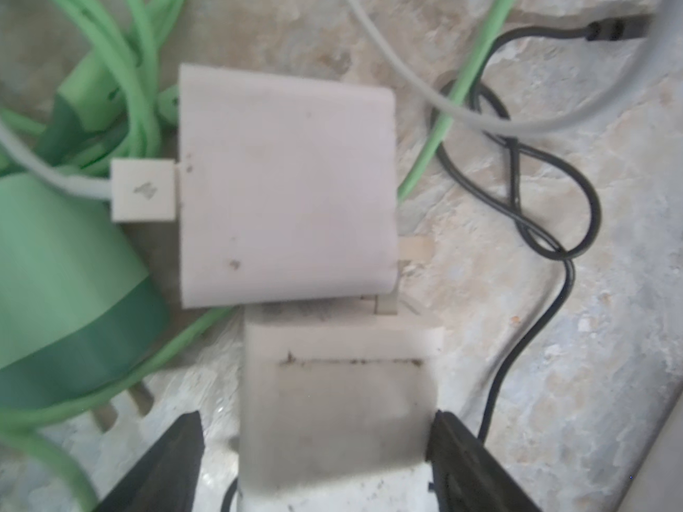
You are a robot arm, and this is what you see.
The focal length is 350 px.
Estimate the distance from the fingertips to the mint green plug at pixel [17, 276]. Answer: 7.7 cm
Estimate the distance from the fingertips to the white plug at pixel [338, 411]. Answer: 2.2 cm
